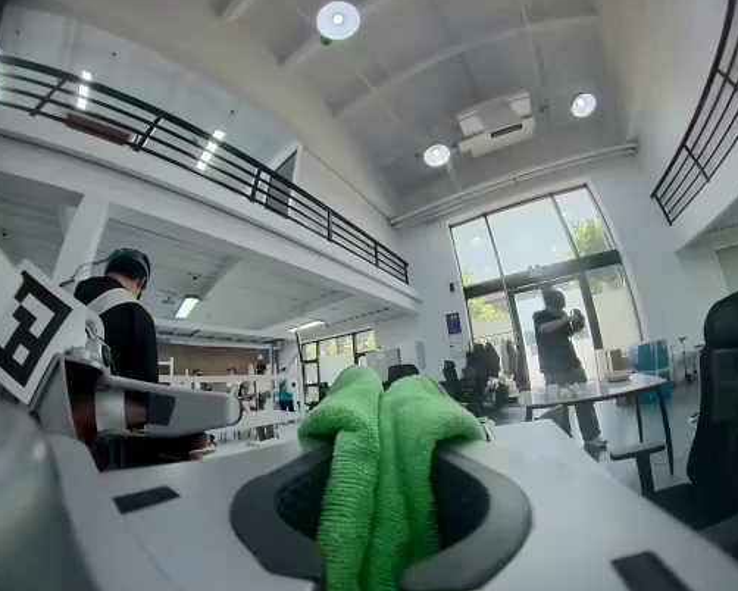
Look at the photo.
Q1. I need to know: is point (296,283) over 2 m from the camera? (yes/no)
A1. Yes.

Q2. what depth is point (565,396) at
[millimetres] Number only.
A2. 1136

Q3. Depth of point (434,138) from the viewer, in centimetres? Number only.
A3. 409.0

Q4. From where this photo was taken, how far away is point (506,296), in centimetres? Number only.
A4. 412.4

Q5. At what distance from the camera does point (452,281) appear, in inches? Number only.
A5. 187.0

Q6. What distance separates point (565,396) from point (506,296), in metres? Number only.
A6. 3.403

